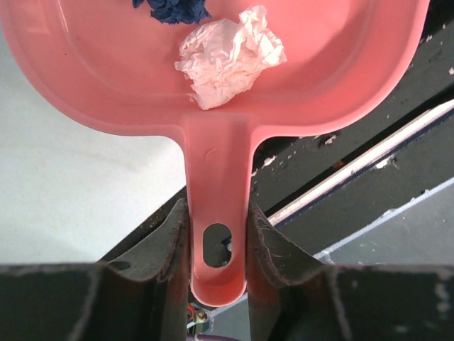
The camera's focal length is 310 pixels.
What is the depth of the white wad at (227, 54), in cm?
12.2
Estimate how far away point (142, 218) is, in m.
0.26
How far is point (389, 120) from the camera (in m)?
0.21
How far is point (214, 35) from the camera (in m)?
0.12
